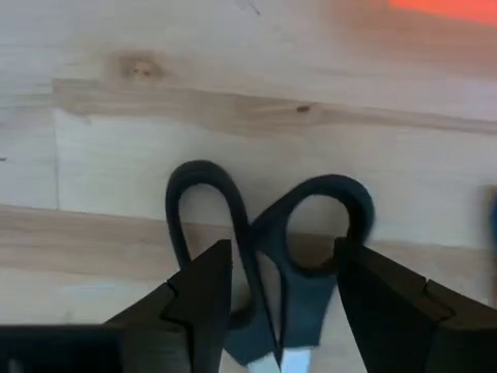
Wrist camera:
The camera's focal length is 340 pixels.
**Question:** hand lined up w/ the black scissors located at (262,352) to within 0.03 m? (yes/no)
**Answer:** no

